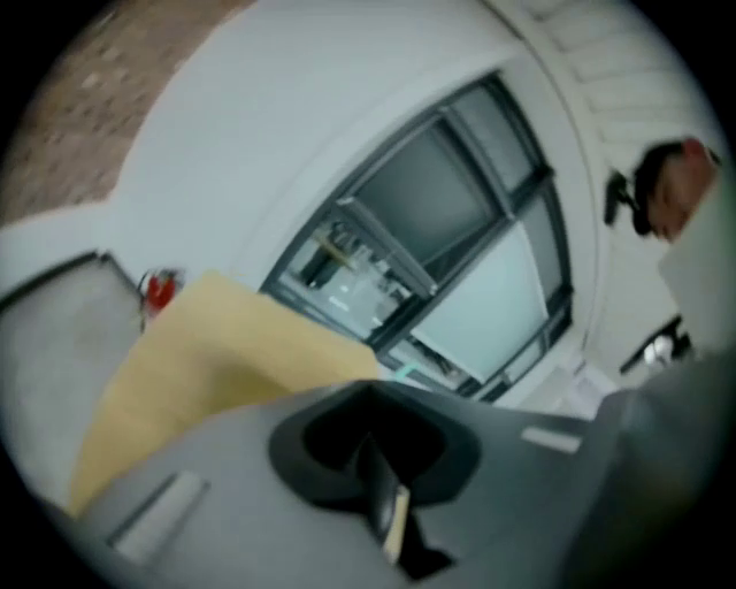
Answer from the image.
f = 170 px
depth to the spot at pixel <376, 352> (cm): 122.2
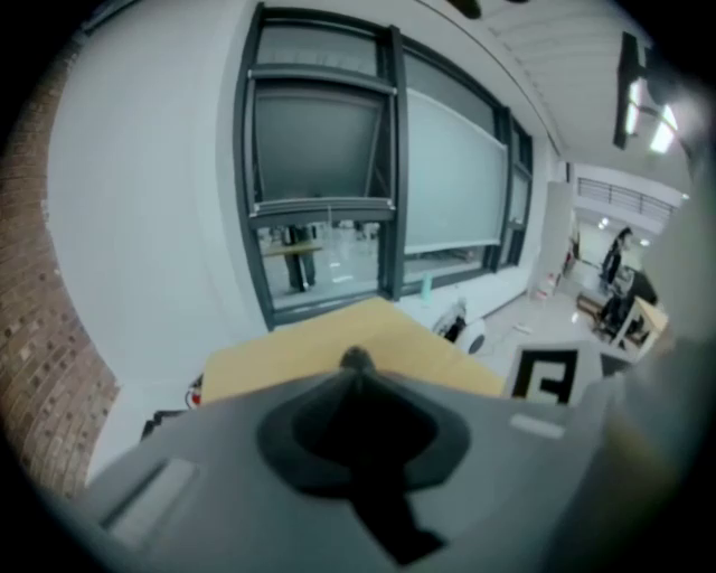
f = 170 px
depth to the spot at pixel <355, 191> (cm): 112.5
